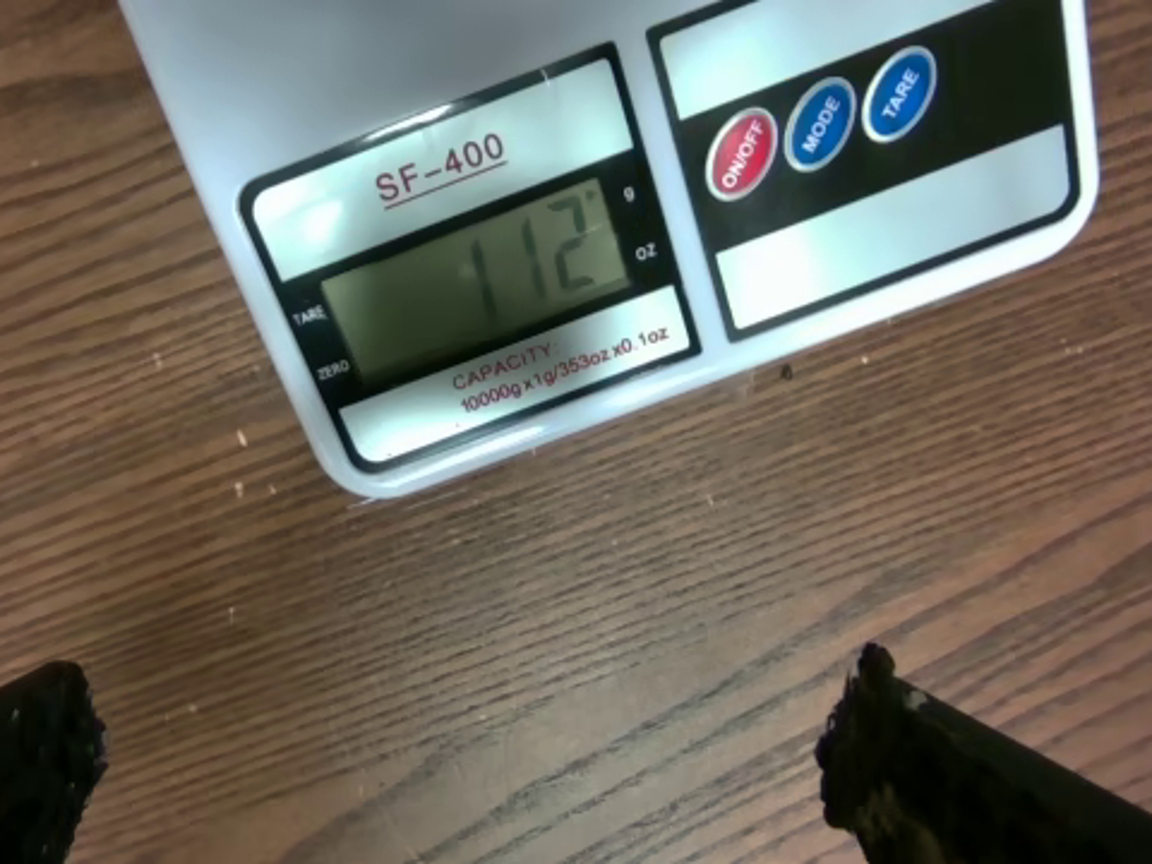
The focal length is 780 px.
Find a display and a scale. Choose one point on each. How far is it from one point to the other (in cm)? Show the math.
Display: at (459, 291), depth ≈ 13.8 cm
Scale: at (565, 202), depth ≈ 13.5 cm
Gap in the image plane ≈ 2.4 cm
Depth gap = 13.8 - 13.5 = 0.3 cm
Total distance = √(gap in the image plane² + depth gap²) = √(2.4² + 0.3²) = 2.4 cm
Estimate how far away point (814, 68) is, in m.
0.131
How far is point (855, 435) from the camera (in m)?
0.164
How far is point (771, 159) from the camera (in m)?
0.135
